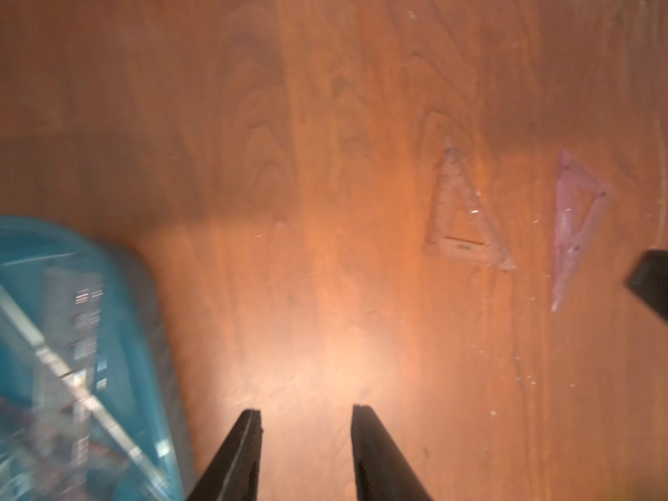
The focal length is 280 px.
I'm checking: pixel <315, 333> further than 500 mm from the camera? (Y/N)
N
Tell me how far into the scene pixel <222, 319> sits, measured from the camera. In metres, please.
0.200 m
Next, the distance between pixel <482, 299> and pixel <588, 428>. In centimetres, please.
17.8 cm
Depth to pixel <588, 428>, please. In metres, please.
0.293 m
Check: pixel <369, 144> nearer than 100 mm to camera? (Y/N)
N
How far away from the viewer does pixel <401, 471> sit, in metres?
0.065 m
